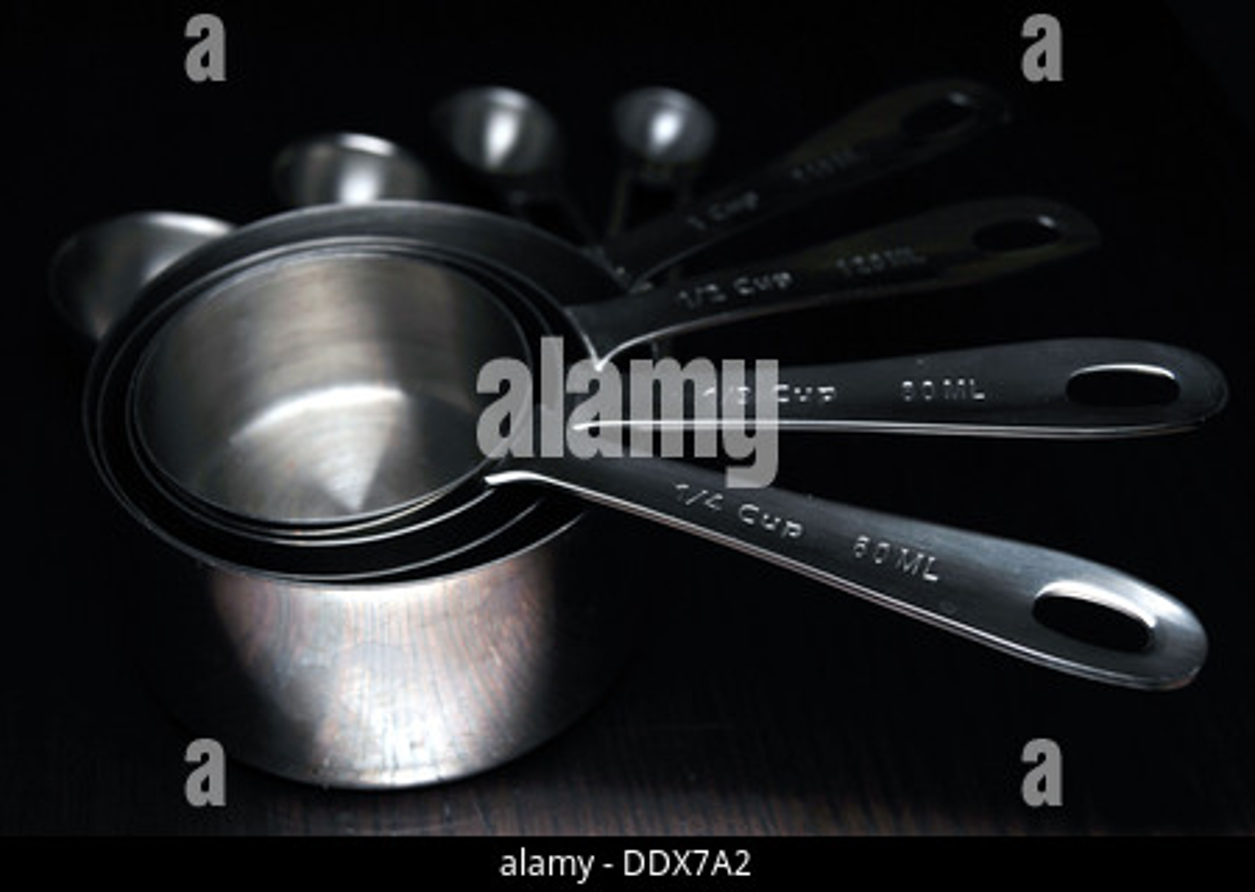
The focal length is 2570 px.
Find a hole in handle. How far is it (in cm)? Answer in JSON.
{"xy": [1091, 617], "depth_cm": 41.0}
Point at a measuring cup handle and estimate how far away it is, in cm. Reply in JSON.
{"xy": [907, 570], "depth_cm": 36.7}
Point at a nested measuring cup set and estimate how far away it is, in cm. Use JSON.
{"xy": [514, 550], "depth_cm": 37.8}
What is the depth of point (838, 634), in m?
0.42
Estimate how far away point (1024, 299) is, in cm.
48.1
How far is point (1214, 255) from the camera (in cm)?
49.2
